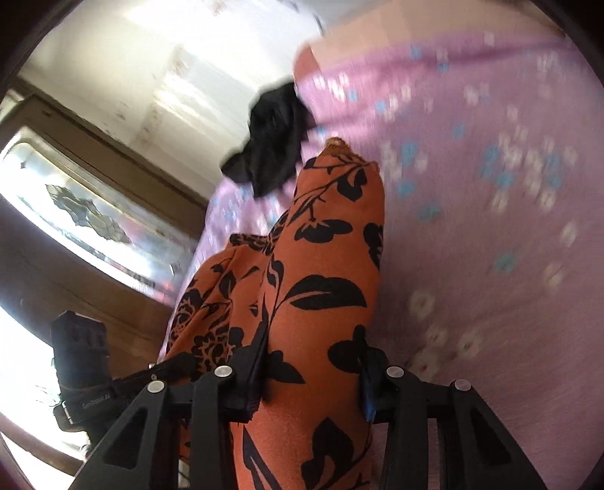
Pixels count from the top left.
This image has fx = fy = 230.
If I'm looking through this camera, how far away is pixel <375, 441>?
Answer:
12.2 centimeters
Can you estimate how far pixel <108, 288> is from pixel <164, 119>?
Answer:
80.3 centimeters
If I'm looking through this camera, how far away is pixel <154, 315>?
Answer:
84.0 centimeters
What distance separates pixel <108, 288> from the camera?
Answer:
70.4 centimeters
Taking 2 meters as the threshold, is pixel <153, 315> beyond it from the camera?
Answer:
no
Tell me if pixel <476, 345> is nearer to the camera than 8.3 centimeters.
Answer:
no
